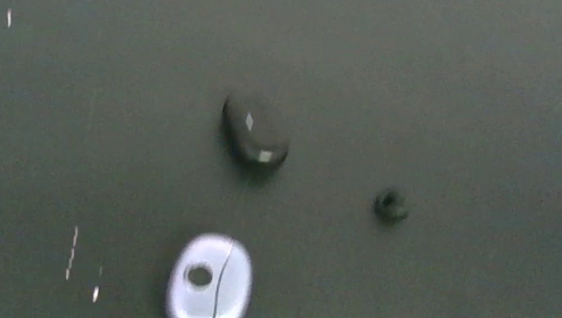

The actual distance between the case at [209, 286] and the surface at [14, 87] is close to 0.198 m.
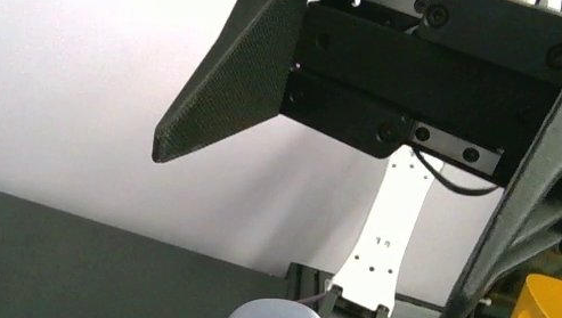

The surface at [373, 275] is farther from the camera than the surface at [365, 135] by 0.282 m.
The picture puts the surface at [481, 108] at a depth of 0.171 m.
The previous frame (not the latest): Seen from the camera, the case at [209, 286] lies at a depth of 0.278 m.
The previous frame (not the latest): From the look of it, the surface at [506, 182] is 0.427 m from the camera.
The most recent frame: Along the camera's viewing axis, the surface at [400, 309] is 0.775 m out.
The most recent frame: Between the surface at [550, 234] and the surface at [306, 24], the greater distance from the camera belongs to the surface at [306, 24].
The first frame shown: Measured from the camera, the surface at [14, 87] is 0.338 m away.
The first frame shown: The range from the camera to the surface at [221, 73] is 0.401 m.
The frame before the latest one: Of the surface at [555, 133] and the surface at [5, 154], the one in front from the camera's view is the surface at [5, 154].
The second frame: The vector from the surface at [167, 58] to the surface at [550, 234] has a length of 0.633 m.
